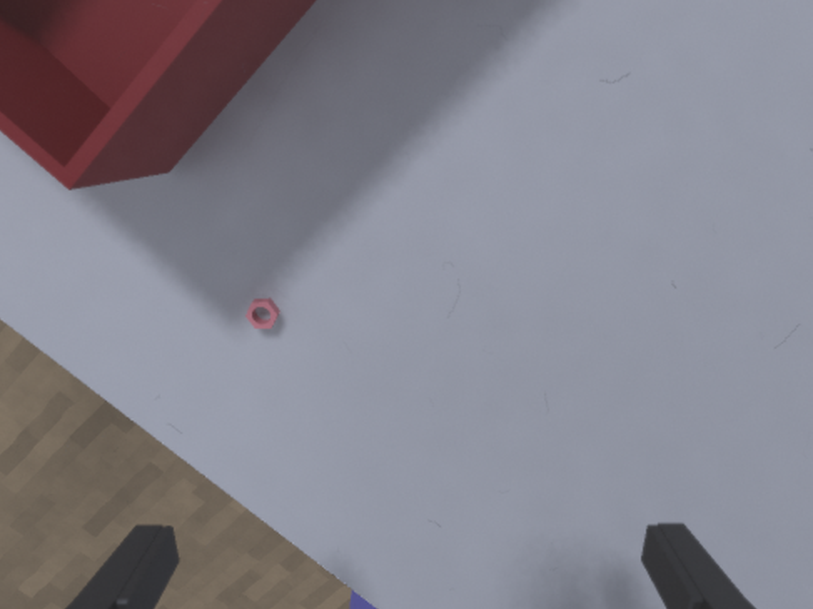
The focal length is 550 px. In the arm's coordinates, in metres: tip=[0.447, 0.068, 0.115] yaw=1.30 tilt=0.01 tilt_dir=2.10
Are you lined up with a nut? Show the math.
Nut: pixel (257, 319)
Where the gripper would land: (408, 378)
Offset right in the image ≈ -0.054 m
Offset up in the image ≈ 0.025 m
Image right, in the arm's axes = (cos(yaw), sin(yaw)) = (cos(1.30), sin(1.30)) = (0.267, 0.964)
Image up, in the arm's axes = (-sin(yaw), cos(yaw)) = (-0.964, 0.267)
Move = offset right × image right + offset up × image up = -0.054 × (0.267, 0.964) + 0.025 × (-0.964, 0.267) = (-0.039, -0.045) m
Target = tip + move = (0.447, 0.068) + (-0.039, -0.045) = (0.408, 0.023) m
Length of the move = √((-0.039)² + (-0.045)²) = 0.060 m
Lined up (within 0.02 m)? 0.060 ≥ 0.02, so no
